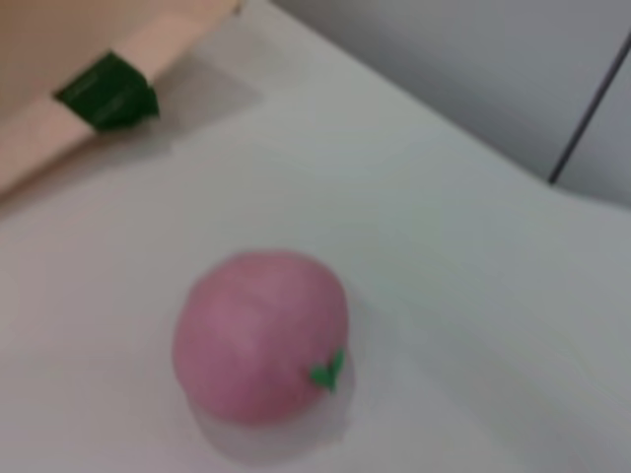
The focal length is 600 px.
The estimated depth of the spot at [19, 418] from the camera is 23.9 cm.
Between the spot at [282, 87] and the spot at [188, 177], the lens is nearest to the spot at [188, 177].
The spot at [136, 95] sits 31.5 cm from the camera.
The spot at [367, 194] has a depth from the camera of 33.0 cm.
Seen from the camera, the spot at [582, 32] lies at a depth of 31.9 cm.
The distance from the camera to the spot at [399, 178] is 34.1 cm.
